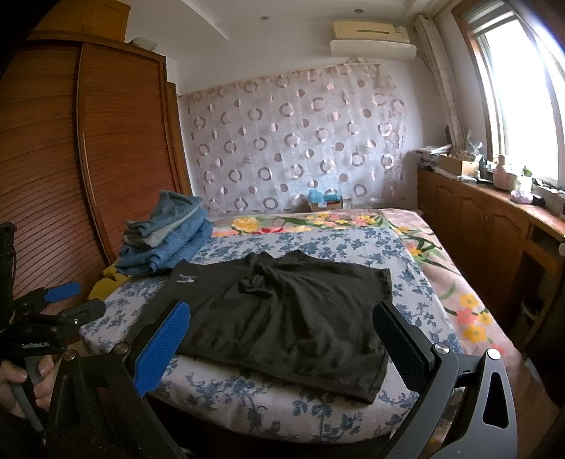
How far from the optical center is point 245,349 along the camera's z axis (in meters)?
0.215

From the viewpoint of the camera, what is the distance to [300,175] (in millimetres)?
2130

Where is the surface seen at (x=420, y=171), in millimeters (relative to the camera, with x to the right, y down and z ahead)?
(1396, -728, 1790)

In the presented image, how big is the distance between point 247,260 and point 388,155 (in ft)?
6.748

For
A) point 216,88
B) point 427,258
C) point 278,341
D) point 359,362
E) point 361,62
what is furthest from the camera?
point 216,88

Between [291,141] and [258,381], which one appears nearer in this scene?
[258,381]

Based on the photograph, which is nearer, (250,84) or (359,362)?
(359,362)

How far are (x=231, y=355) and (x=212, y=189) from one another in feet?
7.710

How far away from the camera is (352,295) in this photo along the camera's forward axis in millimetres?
270

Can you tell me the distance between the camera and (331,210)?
143.2 cm

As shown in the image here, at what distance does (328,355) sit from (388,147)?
2206 mm

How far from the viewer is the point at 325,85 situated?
1.725 meters

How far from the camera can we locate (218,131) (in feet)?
6.787

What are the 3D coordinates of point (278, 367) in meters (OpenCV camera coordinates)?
(0.001, 0.114, 0.190)

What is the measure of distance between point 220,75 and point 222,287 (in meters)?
2.451

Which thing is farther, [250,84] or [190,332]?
[250,84]

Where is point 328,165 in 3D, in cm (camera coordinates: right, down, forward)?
(49.4, -77.5, 204.4)

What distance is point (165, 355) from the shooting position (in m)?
0.080

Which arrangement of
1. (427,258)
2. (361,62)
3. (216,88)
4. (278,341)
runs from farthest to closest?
1. (216,88)
2. (361,62)
3. (427,258)
4. (278,341)

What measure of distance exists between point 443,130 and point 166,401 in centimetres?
268.0

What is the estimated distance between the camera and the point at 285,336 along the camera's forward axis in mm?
226

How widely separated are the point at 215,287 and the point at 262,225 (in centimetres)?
97.2

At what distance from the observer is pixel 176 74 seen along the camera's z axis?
187.3 cm
